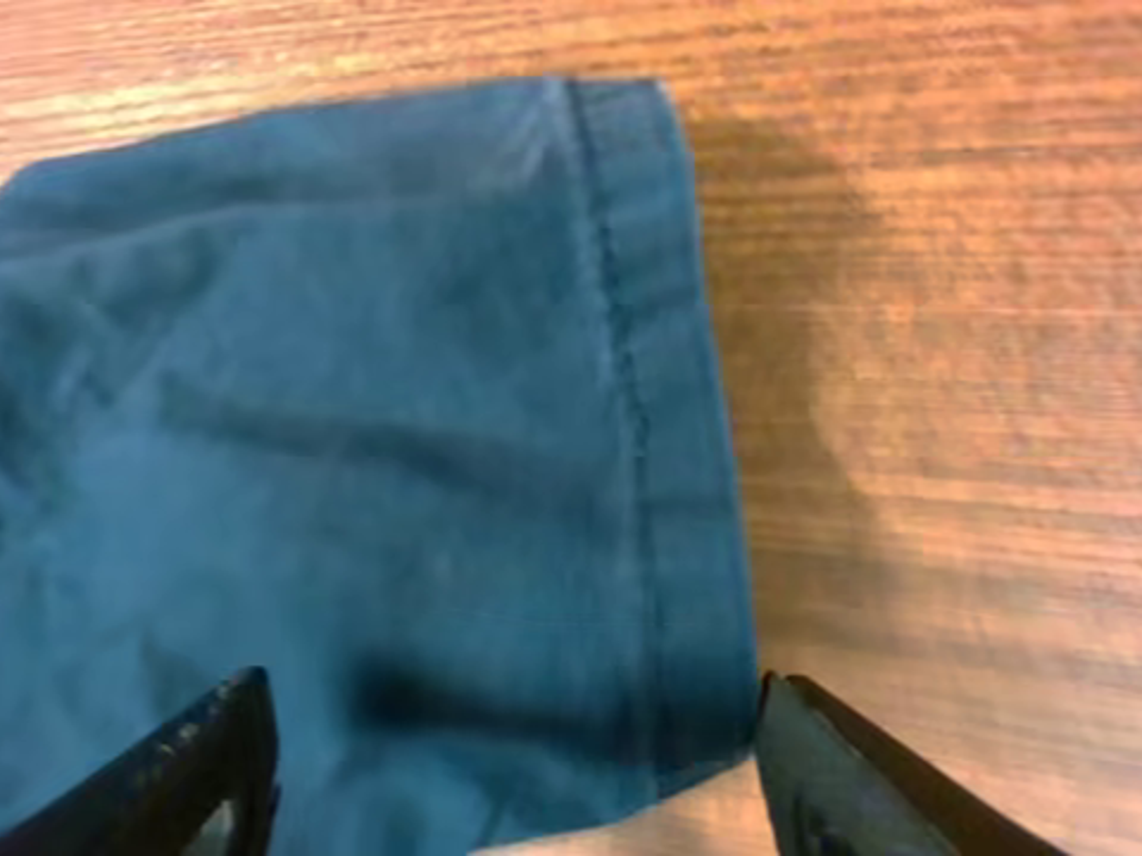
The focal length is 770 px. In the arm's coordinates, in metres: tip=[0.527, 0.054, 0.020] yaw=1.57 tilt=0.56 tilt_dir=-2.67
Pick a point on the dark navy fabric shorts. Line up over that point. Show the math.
Dark navy fabric shorts: at (260, 405)
Spot straight below the gripper: (578, 662)
Error right in the image ~ -0.059 m
Error up in the image ~ 0.041 m
Image right, in the arm's axes = (cos(yaw), sin(yaw)) = (cos(1.57), sin(1.57)) = (0.001, 1.000)
Image up, in the arm's axes = (-sin(yaw), cos(yaw)) = (-1.000, 0.001)
Move = error right * image right + error up * image up = -0.059 * (0.001, 1.000) + 0.041 * (-1.000, 0.001) = (-0.041, -0.059) m
Goal = tip + move = (0.527, 0.054) + (-0.041, -0.059) = (0.486, -0.005) m
Distance to move = sqrt((-0.041)**2 + (-0.059)**2) = 0.072 m
Lined up before moving (within 0.02 m)? 0.072 >= 0.02, so no
